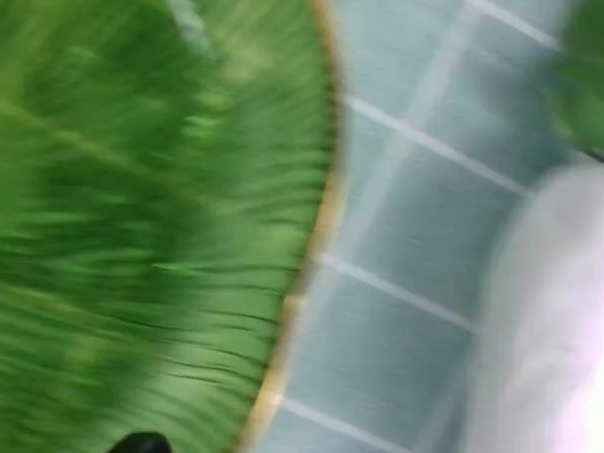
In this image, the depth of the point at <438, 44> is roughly 239 millimeters.
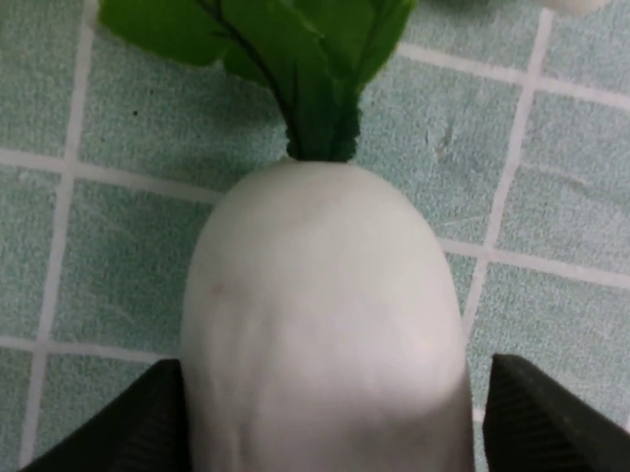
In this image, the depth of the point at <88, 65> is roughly 129 millimeters.
